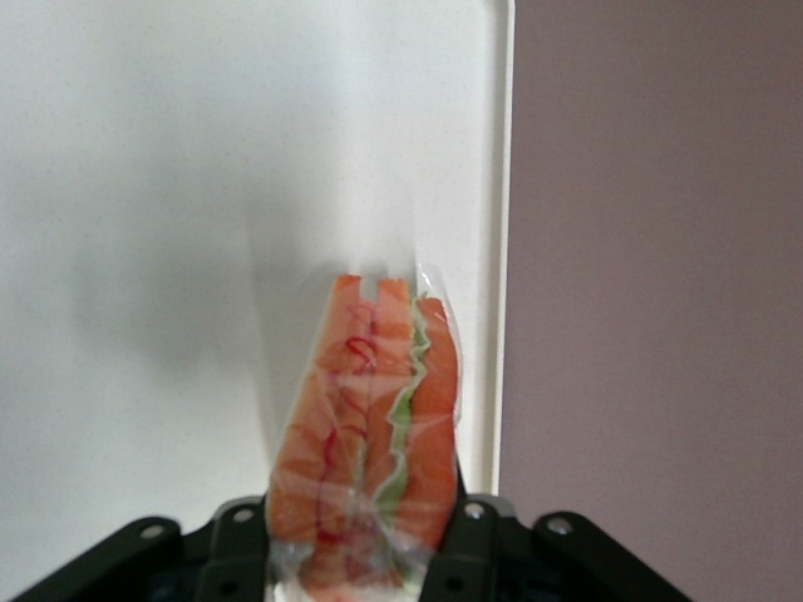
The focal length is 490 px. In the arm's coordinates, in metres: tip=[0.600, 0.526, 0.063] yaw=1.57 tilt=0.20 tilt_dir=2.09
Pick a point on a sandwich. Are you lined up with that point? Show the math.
Sandwich: at (370, 420)
Where the gripper would land: (376, 467)
Error right in the picture ≈ -0.004 m
Error up in the picture ≈ 0.022 m
Picture right, in the arm's axes = (cos(yaw), sin(yaw)) = (cos(1.57), sin(1.57)) = (0.001, 1.000)
Picture up, in the arm's axes = (-sin(yaw), cos(yaw)) = (-1.000, 0.001)
Move = error right × picture right + error up × picture up = -0.004 × (0.001, 1.000) + 0.022 × (-1.000, 0.001) = (-0.022, -0.004) m
Goal = tip + move = (0.600, 0.526) + (-0.022, -0.004) = (0.578, 0.522) m
Distance to move = √((-0.022)² + (-0.004)²) = 0.022 m
Lined up (within 0.02 m)? 0.022 ≥ 0.02, so no
